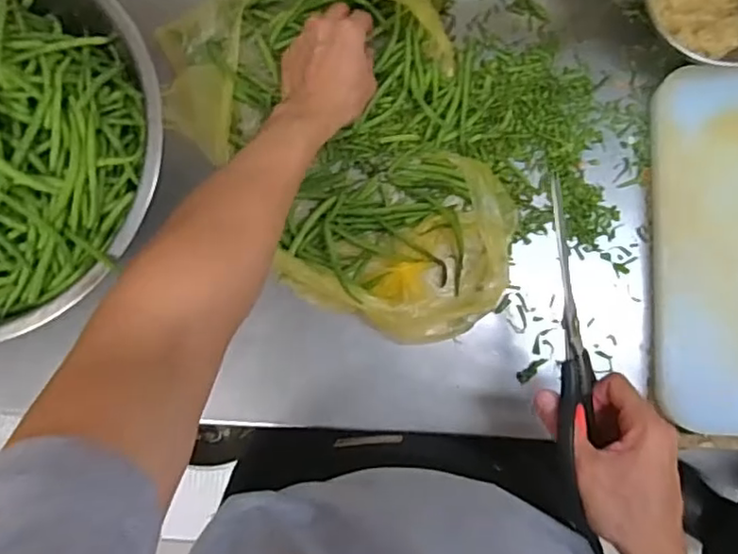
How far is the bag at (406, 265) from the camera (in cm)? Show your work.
Opposite edges: (299, 296), (490, 170)
True size: about 21.1 cm
Size in pixels = sqrt((490 - 299)^2 + (296 - 170)^2) = 229 px
Focal length: about 620 px
Depth = focal length * true size / size in pixels = 620 * 21.1 / 229 = 57.1 cm
